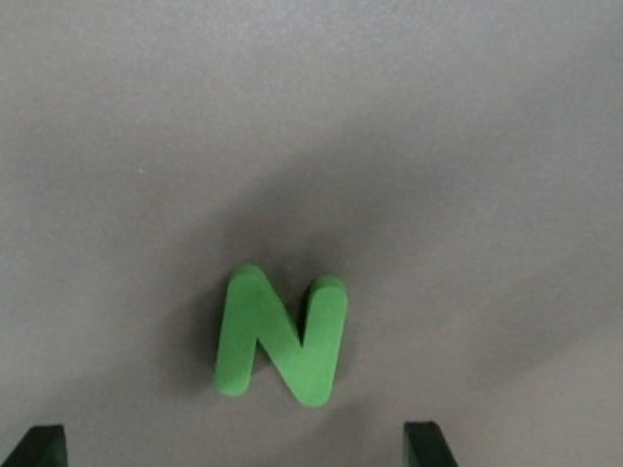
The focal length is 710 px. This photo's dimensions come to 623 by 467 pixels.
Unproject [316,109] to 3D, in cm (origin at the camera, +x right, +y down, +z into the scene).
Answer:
(0.1, -3.0, 16.7)

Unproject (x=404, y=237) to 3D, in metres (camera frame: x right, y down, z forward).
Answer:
(0.023, 0.001, 0.176)

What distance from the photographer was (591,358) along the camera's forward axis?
0.19 meters

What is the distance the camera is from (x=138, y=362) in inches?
7.13

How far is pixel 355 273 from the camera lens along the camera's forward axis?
0.18 meters

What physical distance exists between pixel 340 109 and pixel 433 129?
23mm

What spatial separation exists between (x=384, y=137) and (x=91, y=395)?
0.328ft

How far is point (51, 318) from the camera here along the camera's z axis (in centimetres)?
17.7

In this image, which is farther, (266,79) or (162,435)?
(162,435)

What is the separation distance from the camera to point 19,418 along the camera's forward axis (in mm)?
183

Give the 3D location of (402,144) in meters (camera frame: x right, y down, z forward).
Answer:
(0.022, -0.022, 0.170)

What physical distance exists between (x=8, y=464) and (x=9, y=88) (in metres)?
0.08

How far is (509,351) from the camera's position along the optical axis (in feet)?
0.61

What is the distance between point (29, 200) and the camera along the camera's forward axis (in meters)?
0.17

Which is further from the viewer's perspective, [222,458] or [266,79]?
[222,458]

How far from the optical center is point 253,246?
0.574 feet

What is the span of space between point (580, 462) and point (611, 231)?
64 mm

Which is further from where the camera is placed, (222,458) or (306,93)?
(222,458)

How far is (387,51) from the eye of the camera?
0.540ft

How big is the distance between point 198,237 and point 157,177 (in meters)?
0.02

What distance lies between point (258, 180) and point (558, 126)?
7.4 centimetres
